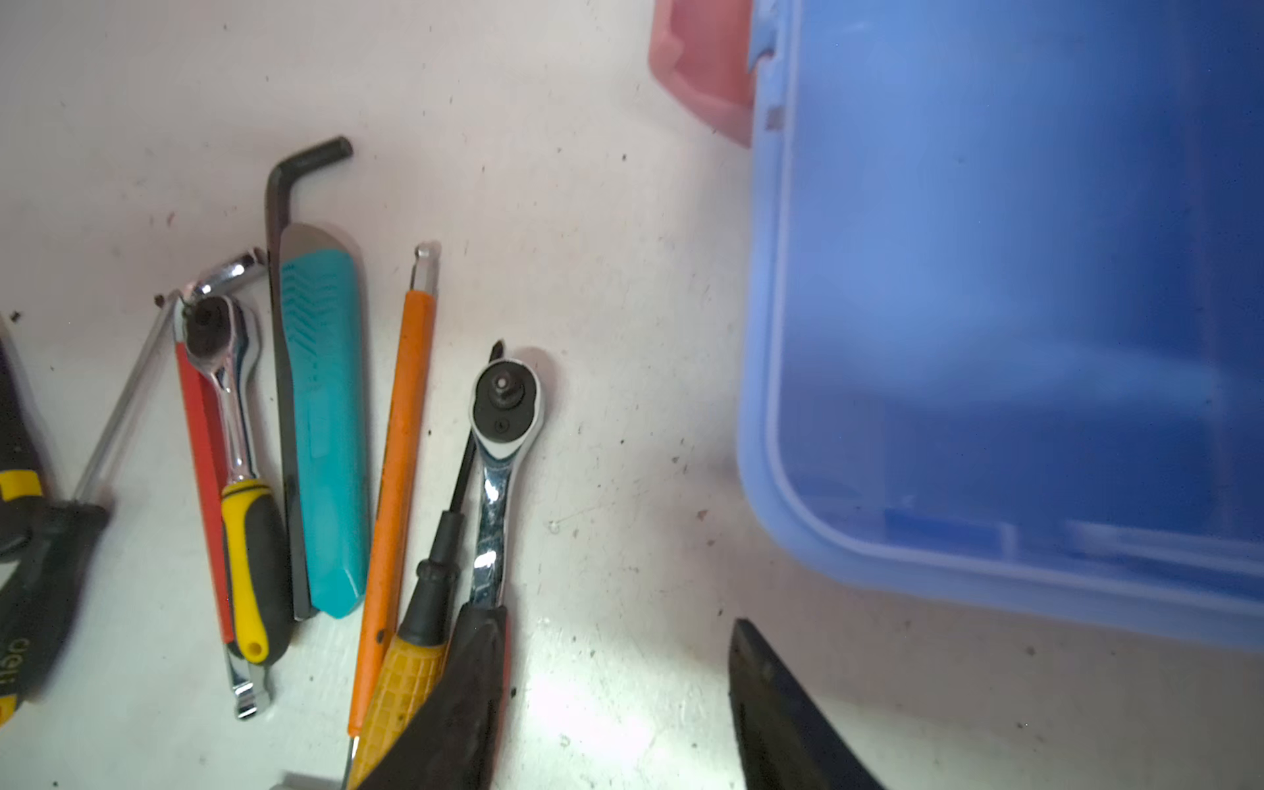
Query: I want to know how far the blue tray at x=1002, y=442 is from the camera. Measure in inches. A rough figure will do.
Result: 6 inches
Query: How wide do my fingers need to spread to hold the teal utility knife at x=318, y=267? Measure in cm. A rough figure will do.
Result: 3 centimetres
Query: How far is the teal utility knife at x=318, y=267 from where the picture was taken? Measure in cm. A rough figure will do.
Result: 19 centimetres
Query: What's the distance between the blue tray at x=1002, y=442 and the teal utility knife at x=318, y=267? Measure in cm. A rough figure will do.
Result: 26 centimetres
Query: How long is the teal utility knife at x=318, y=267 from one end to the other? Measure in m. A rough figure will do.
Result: 0.15 metres
